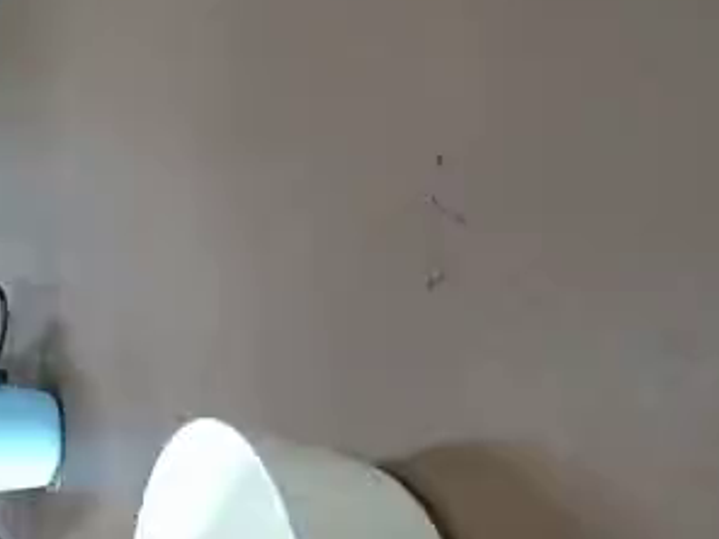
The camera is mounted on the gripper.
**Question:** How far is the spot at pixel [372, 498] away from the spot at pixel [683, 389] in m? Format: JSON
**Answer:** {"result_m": 0.073}

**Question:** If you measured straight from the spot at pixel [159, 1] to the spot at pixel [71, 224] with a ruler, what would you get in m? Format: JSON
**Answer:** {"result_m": 0.170}

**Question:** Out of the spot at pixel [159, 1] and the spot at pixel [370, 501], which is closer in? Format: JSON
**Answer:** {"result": "spot at pixel [370, 501]"}

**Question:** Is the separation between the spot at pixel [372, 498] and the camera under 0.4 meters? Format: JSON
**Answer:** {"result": true}

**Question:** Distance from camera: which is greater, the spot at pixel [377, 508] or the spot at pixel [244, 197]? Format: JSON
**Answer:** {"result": "spot at pixel [244, 197]"}

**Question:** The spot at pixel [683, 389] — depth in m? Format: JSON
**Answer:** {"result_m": 0.159}

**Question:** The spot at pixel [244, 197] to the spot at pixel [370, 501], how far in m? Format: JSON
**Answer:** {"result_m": 0.159}

